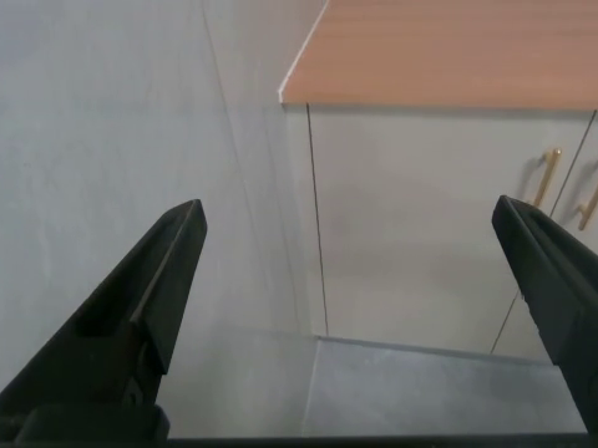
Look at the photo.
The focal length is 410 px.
[request] From the camera's viewpoint, is the surface at (212, 161) closer in than the surface at (365, 41)? True or false?
[reply] true
[request] If you measured from the camera, would the surface at (64, 273) or the white cupboard doors seen at (447, 224) be closer?
[reply] the surface at (64, 273)
[request] How much distance separates the camera from the surface at (557, 398)?
[reply] roughly 100 cm
[request] Does the surface at (532, 398) or the surface at (365, 196) sit farther from the camera?
[reply] the surface at (532, 398)
